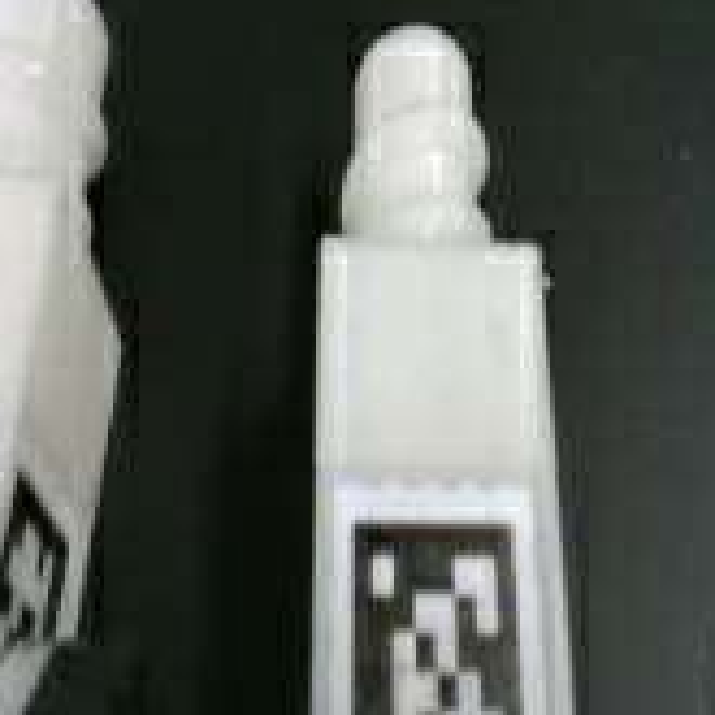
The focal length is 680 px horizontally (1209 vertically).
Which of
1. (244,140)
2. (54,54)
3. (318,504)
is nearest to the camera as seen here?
(318,504)

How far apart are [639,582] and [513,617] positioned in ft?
0.14

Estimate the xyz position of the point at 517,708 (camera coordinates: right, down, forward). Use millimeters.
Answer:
(18, 22, 77)

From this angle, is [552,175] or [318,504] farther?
[552,175]

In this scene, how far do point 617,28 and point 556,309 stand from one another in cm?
4.1

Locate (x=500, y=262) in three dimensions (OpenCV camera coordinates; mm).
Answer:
(19, -7, 90)

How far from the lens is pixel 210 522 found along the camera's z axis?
0.11 metres

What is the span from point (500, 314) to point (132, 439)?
6.3 cm

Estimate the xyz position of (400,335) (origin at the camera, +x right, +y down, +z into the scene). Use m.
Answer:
(0.006, -0.002, 0.087)

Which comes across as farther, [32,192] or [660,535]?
[660,535]

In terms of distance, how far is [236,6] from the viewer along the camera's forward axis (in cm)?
13.7

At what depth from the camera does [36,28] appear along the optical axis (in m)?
0.11

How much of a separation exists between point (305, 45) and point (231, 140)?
1.9 cm

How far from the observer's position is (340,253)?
0.295 feet

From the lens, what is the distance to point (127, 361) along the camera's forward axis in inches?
4.65

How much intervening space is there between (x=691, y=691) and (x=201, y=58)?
0.352ft

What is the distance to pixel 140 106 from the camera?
0.429 feet

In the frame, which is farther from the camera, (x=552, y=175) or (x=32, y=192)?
(x=552, y=175)

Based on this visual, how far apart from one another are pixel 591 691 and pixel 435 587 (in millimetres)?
42

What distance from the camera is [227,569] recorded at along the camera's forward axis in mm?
110

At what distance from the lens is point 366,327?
0.287ft

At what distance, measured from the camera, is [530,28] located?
0.455 feet

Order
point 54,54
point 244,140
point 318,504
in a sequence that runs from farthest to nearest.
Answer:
point 244,140 > point 54,54 > point 318,504
